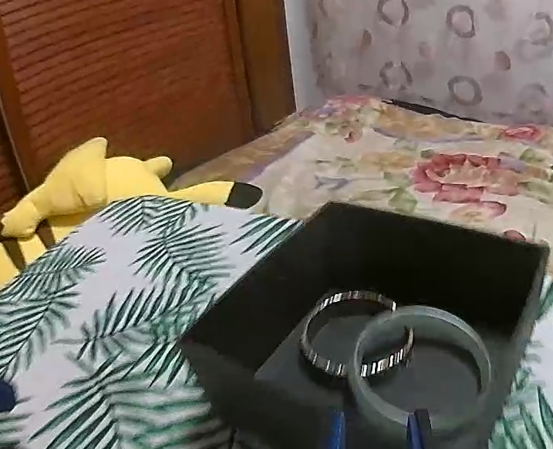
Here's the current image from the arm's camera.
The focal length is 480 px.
Tell me: point (276,61) or point (468,185), which is nearer the camera? Answer: point (468,185)
Estimate how far point (261,430) lies from point (500,149) in the physical scene. Answer: 114 cm
Find the depth of point (204,439). Answer: 22 cm
Give the 3D distance separating point (276,61) and point (544,198). Answer: 168 cm
